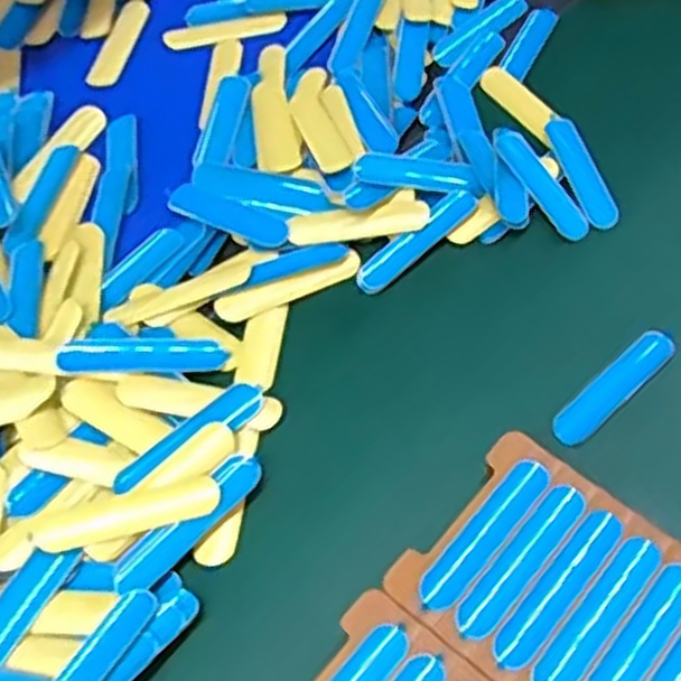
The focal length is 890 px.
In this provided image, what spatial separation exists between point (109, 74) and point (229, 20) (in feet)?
0.220

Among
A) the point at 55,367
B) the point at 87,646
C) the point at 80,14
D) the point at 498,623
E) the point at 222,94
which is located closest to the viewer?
the point at 498,623

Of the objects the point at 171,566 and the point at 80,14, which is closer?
the point at 171,566

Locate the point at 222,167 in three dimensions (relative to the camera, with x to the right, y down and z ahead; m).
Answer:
(-0.051, -0.079, 0.425)

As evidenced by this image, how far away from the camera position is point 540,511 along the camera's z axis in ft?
1.008

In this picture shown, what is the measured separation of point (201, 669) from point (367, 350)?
0.134m

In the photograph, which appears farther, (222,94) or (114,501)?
(222,94)

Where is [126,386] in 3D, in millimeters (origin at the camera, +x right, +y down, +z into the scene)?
(-81, 18, 373)

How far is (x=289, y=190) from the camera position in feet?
1.339

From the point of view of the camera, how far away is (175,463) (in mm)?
352

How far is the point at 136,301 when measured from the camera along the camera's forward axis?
0.402m

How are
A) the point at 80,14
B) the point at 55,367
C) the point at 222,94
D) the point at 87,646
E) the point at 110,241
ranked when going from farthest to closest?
1. the point at 80,14
2. the point at 222,94
3. the point at 110,241
4. the point at 55,367
5. the point at 87,646

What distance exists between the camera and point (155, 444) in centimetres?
36.1

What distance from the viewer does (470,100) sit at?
1.397 feet

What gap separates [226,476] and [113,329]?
8.2 centimetres

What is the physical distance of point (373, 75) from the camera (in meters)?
0.438

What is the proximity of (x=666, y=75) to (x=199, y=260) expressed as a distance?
10.00 inches

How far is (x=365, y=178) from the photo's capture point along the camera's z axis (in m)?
0.399

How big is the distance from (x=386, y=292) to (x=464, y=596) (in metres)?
0.137

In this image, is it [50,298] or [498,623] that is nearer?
[498,623]

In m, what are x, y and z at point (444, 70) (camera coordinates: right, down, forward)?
(0.053, -0.136, 0.445)

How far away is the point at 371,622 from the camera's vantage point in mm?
298

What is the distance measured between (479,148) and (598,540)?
192 millimetres
